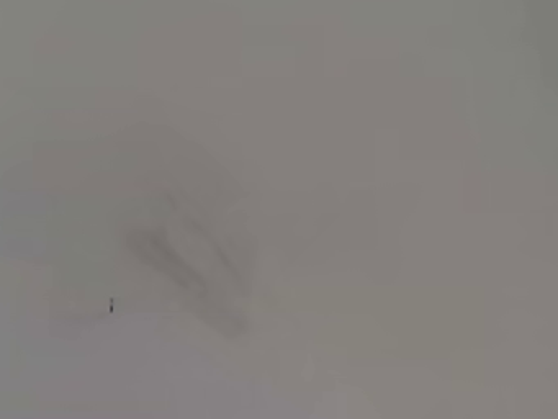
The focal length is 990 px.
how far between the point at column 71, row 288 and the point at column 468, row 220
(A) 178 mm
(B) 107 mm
A
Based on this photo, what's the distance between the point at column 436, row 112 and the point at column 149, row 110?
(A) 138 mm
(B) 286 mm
A
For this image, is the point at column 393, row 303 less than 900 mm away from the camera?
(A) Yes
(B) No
A
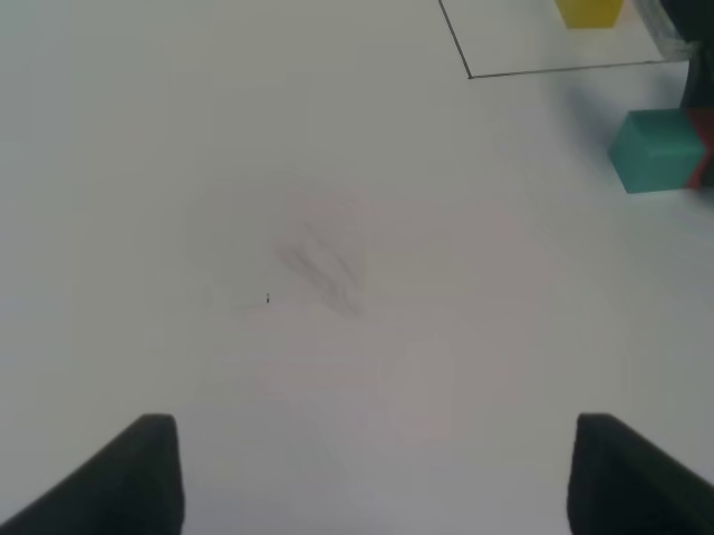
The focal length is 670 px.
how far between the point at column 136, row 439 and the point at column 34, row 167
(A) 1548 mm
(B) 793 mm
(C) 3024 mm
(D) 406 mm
D
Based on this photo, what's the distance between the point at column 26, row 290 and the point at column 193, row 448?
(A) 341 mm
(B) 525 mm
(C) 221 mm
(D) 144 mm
A
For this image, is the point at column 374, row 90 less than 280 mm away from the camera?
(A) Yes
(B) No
B
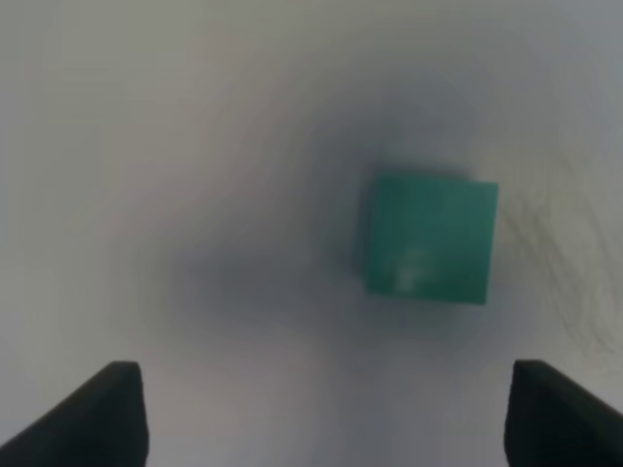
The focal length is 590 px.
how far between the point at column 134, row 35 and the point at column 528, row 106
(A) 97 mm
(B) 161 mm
B
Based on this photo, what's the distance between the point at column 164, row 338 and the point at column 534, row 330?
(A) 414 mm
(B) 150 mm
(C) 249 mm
B
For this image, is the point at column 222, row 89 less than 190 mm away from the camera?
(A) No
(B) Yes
A
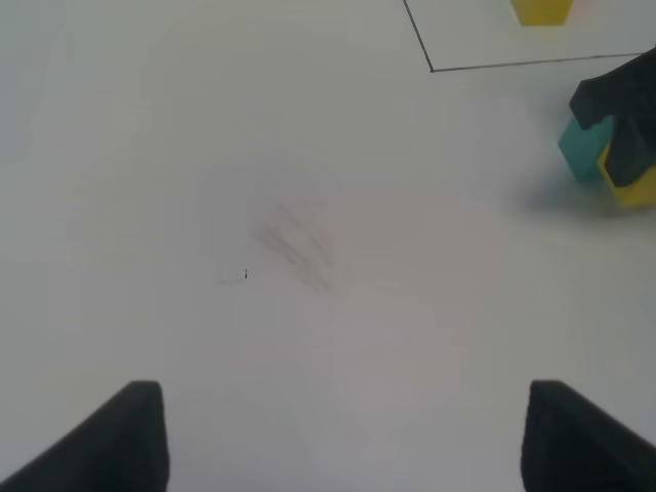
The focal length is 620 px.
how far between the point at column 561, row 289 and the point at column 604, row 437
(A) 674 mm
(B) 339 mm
B
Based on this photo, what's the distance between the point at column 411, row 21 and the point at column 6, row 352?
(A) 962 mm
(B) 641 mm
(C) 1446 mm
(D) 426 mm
D
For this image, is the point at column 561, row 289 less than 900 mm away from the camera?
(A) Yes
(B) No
A
